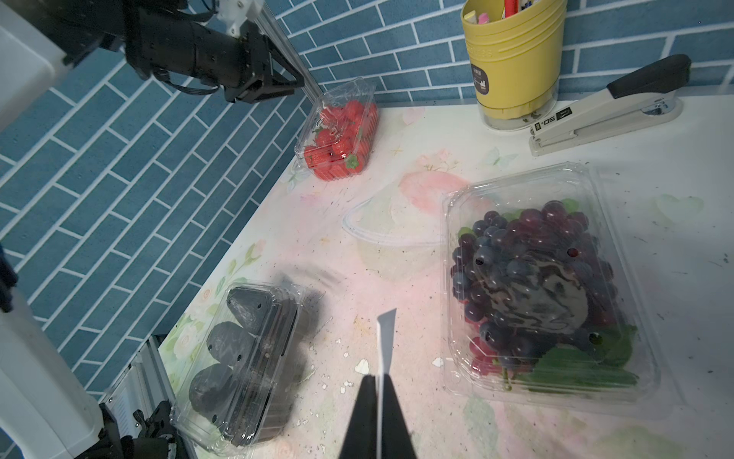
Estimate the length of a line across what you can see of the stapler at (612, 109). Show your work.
Real size ~ 5.8 cm
Edges: (604, 89), (622, 133)
Size in pixels = sqrt((622 - 604)**2 + (133 - 89)**2) = 48 px
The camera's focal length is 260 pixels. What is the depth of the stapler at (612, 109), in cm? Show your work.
Depth = focal length * real size / size in pixels = 260 * 5.8 / 48 = 31.4 cm
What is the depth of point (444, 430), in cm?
27.0
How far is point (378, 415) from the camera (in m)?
0.07
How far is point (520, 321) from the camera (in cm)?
21.7
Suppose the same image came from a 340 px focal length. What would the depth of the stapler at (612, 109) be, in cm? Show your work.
Depth = focal length * real size / size in pixels = 340 * 5.8 / 48 = 41.1 cm
